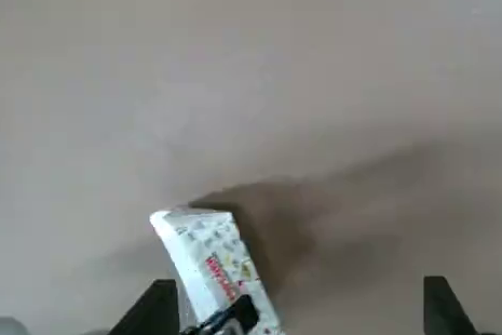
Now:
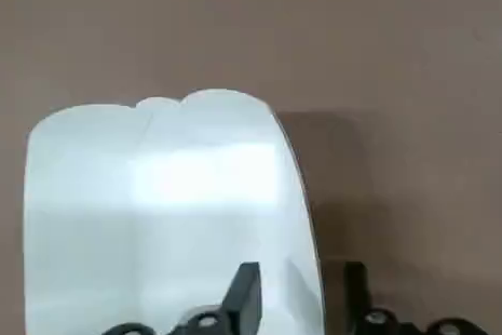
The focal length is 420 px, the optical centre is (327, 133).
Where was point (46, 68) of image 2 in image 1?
[140, 175]
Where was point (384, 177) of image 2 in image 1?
[323, 193]
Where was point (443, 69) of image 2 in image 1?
[335, 134]
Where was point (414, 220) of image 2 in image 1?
[342, 210]
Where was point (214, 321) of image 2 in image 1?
on the gripper
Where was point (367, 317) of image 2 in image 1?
on the gripper
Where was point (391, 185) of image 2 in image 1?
[327, 196]
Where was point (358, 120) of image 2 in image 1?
[302, 168]
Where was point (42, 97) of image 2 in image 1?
[144, 191]
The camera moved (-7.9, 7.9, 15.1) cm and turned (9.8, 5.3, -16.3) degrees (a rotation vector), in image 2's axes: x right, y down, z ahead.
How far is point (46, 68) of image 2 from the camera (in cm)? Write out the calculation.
Same point in image 1: (140, 175)
Lens distortion: small
With the camera's turn undone = (140, 175) rotated by (-9.8, -5.3, 16.3) degrees = (72, 188)
Disparity in y = 188 - 68 = 120 px
Pixels from centre = 188 - 133 = 55 px
Depth = (focal length · move down - pixels from centre · move ahead) / disparity = (420 · 7.9 - 55 · 15.1) / 120 = (3318 - 830.5) / 120 = 2487.5 / 120 = 20.7 cm
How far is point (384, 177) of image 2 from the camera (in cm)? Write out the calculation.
Same point in image 1: (323, 193)
Lens distortion: small
With the camera's turn undone = (323, 193) rotated by (-9.8, -5.3, 16.3) degrees = (255, 259)
Disparity in x = 255 - 384 = -129 px
Pixels from centre = 255 - 327 = -72 px
Depth = (focal length · move right - pixels from centre · move ahead) / disparity = (420 · (-7.9) - (-72) · 15.1) / (-129) = (-3318 - (-1087.2)) / (-129) = -2230.8 / (-129) = 17.3 cm
